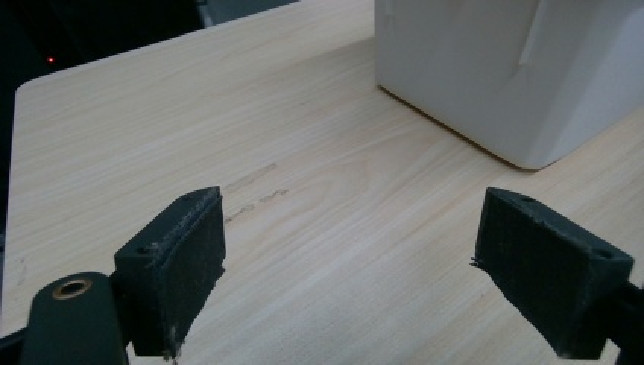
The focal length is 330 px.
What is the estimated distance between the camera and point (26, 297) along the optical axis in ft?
0.585

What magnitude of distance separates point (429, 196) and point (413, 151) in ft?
0.142

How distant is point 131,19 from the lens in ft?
3.984

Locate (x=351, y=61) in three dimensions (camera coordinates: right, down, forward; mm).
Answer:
(30, -123, 334)

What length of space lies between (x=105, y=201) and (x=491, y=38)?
10.37 inches

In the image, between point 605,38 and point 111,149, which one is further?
point 111,149

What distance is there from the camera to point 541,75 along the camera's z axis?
6.67 inches

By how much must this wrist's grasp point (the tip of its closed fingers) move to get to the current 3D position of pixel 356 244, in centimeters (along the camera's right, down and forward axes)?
(0.9, 2.7, 7.1)

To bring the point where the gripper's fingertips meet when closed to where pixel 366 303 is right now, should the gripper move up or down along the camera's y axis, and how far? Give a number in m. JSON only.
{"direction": "down", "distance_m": 0.051}

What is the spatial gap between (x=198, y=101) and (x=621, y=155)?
0.330 metres

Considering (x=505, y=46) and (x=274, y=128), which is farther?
(x=274, y=128)

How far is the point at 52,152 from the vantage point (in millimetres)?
271

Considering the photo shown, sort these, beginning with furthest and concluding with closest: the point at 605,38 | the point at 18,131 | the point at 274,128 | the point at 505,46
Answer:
the point at 18,131, the point at 274,128, the point at 505,46, the point at 605,38

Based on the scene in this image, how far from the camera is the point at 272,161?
0.238m

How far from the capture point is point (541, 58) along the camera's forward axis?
16.6cm

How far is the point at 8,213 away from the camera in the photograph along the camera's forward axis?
22.5cm

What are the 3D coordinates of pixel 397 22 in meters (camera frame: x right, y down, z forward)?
(0.053, -0.115, 0.234)

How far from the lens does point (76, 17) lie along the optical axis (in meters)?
1.030

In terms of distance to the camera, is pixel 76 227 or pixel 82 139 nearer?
pixel 76 227

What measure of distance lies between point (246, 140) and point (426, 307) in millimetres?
175

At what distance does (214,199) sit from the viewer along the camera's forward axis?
92 millimetres

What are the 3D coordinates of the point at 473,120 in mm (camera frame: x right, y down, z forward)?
(100, -41, 218)

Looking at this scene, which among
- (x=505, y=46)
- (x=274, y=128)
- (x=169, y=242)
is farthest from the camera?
(x=274, y=128)

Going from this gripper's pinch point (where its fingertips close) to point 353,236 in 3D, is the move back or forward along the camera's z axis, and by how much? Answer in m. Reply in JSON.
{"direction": "forward", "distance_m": 0.074}

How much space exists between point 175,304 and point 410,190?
16.5 cm

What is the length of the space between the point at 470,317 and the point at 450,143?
0.409 ft

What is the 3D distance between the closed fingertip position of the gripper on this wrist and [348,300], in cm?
7.0
